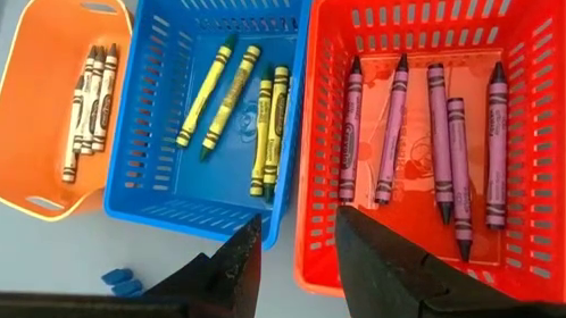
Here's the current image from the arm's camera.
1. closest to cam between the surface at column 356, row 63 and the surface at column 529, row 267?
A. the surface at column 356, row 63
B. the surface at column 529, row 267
B.
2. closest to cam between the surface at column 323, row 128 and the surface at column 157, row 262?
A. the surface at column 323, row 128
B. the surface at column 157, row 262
A.
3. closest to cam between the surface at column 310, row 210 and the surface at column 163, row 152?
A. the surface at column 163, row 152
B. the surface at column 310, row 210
B.
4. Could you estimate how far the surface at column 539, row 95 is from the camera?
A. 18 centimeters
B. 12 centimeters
A.
